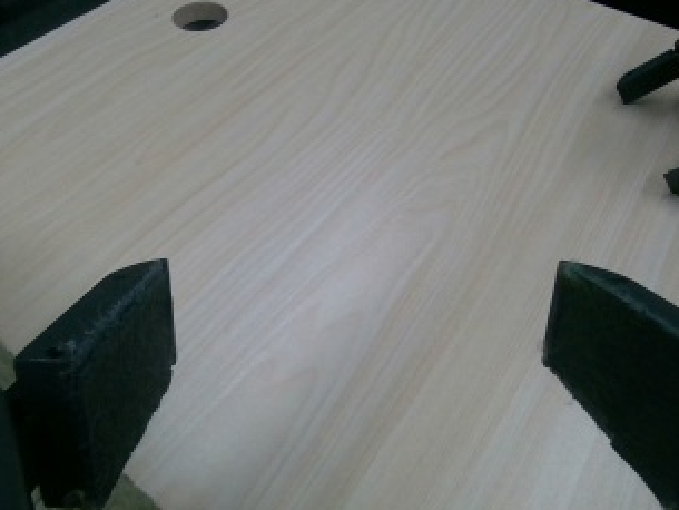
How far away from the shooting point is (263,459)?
223 mm

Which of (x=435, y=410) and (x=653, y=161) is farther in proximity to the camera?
(x=653, y=161)

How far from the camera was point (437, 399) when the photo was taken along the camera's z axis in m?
0.245

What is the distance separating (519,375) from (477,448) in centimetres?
4.6

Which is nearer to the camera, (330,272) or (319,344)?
(319,344)

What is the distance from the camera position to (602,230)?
0.313 metres

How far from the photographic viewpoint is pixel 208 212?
0.303m

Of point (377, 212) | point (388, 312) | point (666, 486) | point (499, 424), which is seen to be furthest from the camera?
point (377, 212)

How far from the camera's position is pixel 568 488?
0.225m

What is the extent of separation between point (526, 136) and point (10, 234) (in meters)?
0.353

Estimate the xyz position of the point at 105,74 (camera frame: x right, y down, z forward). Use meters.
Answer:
(-0.186, -0.144, 0.376)

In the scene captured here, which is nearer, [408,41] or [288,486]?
[288,486]

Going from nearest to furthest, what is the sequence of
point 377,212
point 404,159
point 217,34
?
point 377,212 < point 404,159 < point 217,34

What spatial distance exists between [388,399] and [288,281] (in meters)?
0.086

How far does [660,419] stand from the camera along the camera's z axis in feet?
0.236

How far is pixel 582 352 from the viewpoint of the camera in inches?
3.45

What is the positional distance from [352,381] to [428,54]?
0.293 meters

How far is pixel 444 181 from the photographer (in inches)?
12.95

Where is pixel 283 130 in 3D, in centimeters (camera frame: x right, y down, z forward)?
(-4.1, -9.0, 34.9)

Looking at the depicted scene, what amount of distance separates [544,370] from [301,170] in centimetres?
19.1

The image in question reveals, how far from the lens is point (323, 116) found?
35.9 centimetres

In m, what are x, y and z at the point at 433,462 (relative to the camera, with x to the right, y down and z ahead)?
(0.044, 0.097, 0.228)

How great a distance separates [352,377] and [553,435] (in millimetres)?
101
